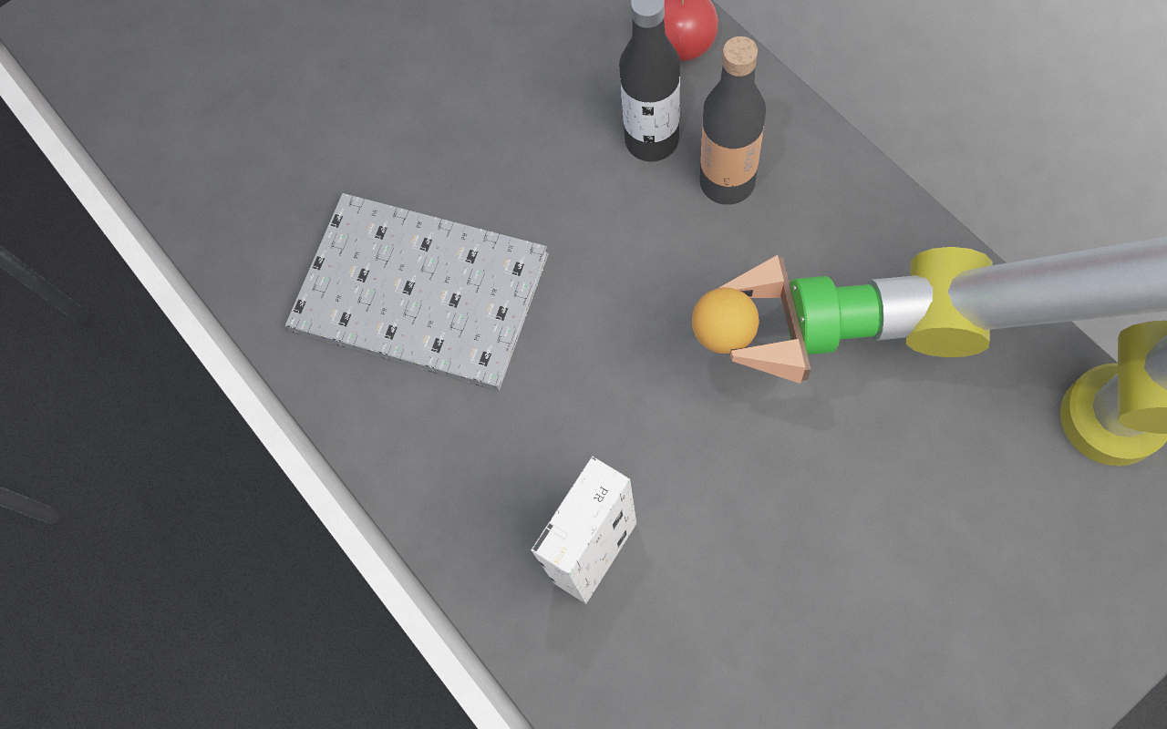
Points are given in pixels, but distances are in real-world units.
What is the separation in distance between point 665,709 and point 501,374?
1.195 ft

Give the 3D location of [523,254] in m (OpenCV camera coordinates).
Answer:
(-0.063, -0.116, 1.144)

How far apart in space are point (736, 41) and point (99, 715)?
1524 millimetres

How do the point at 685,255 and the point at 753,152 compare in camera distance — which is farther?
the point at 685,255

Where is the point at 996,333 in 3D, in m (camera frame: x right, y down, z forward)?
(0.417, -0.032, 1.094)

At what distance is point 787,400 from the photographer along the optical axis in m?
1.09

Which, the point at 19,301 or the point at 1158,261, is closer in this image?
the point at 1158,261

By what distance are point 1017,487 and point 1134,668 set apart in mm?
186

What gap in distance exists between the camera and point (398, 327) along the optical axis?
3.696 ft

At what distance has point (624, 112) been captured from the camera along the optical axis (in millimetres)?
1133

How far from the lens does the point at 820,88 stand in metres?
1.92

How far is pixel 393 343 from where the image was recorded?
112.1 centimetres

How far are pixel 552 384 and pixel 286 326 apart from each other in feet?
0.94

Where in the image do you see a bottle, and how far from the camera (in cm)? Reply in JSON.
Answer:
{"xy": [732, 127], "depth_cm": 102.7}

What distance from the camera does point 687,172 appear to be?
1.18 meters

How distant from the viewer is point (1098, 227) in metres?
1.55

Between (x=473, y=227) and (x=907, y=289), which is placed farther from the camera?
(x=473, y=227)

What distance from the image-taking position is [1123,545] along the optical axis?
1.01 m
